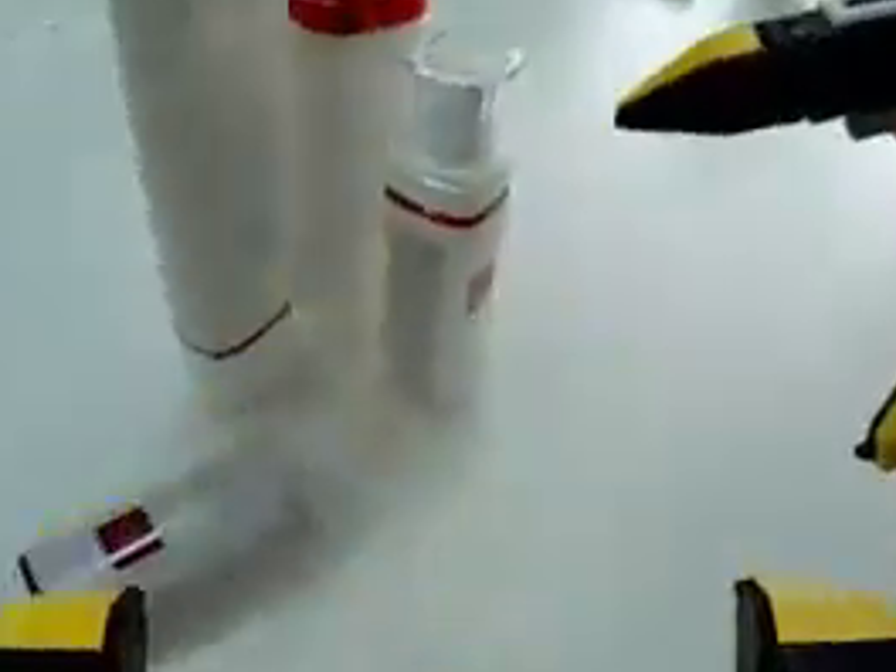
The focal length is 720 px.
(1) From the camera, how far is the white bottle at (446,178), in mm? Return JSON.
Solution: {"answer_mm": 180}
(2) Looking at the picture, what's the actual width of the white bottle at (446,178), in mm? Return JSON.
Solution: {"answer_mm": 30}
